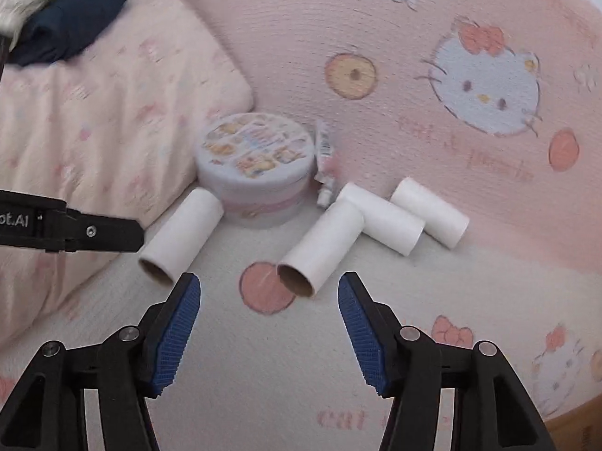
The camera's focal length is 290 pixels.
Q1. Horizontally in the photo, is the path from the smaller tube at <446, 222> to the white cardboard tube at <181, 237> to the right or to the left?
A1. left

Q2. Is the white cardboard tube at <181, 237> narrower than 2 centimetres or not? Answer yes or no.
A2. no

